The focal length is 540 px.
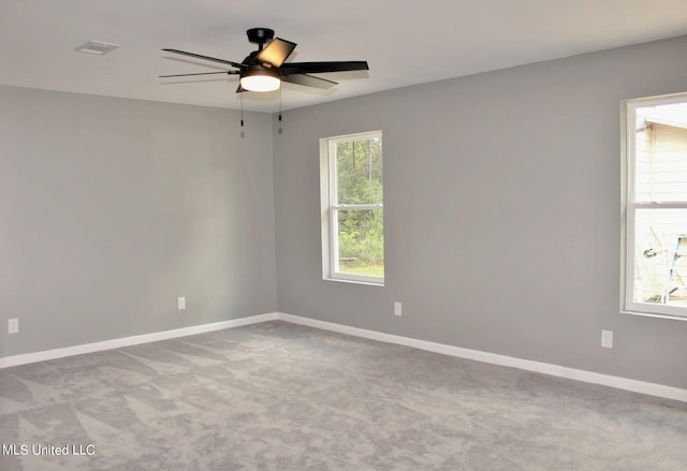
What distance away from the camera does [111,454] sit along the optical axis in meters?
2.96

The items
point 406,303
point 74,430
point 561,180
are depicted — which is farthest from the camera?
point 406,303

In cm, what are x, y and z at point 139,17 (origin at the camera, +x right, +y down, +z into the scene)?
(-113, -120, 299)

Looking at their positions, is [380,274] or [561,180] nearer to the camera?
[561,180]

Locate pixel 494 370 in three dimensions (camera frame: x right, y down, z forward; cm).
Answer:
(119, 106, 427)

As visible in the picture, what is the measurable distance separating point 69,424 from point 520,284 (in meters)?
3.33

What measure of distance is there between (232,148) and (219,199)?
58 cm

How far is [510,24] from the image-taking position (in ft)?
10.5

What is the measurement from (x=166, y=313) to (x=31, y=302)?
124cm

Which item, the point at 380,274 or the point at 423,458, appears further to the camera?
the point at 380,274

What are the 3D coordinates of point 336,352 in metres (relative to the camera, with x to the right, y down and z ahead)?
(-0.06, 1.05, 4.88)

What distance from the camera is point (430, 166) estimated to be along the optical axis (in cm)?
482

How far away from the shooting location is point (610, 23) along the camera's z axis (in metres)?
3.20

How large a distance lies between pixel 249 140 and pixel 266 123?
302 mm

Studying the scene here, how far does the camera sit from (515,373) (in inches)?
165

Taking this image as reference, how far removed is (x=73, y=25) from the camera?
3.09 metres

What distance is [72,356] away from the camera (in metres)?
4.86

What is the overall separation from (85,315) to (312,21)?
3.50m

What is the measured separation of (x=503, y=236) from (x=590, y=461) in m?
1.96

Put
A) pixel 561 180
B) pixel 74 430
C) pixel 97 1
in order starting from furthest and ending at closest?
pixel 561 180 → pixel 74 430 → pixel 97 1

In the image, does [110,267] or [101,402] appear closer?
[101,402]

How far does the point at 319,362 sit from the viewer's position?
4.59 m

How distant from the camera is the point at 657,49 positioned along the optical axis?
3.55 m
